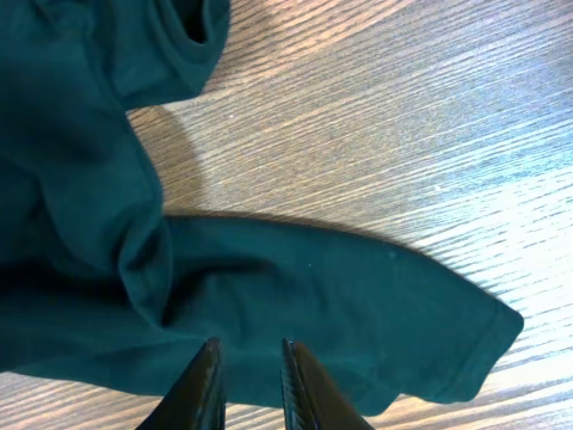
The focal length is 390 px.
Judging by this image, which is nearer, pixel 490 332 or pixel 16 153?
pixel 16 153

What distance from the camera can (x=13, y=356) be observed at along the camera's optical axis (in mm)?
227

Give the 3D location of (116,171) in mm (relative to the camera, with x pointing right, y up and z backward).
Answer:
(-91, 23, -202)

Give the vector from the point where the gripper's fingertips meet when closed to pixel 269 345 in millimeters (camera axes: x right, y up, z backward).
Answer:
(-4, -45, -142)

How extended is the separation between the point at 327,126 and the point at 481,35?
3.43 inches

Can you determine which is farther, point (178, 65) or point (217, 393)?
point (178, 65)

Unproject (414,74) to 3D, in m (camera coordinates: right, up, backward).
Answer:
(0.066, 0.073, -0.205)

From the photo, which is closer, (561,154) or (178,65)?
(178,65)

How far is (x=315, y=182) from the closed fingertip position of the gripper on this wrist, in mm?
140

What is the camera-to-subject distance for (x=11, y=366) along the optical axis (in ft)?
0.757

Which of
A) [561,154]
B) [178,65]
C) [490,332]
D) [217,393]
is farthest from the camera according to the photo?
[490,332]

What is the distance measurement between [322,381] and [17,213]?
21.6 centimetres

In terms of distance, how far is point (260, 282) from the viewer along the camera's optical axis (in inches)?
9.17

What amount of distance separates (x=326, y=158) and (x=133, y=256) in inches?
4.76

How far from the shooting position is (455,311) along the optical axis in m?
0.240

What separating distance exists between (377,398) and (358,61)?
0.211 m

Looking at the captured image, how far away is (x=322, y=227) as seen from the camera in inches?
9.07

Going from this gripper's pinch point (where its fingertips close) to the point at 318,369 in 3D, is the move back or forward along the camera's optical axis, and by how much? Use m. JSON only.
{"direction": "back", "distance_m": 0.020}

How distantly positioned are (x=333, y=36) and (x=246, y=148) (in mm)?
74

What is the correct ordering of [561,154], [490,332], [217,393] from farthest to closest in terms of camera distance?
[490,332]
[561,154]
[217,393]

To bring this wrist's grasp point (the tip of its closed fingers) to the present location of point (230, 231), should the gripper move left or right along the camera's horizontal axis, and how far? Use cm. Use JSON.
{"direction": "left", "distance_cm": 2.7}

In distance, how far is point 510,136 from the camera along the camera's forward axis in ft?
0.700

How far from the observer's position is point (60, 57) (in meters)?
0.183

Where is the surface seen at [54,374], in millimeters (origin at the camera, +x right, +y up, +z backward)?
(-154, -106, -246)

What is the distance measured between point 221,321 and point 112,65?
0.152 metres

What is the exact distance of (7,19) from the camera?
0.181 metres

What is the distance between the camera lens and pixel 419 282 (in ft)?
0.770
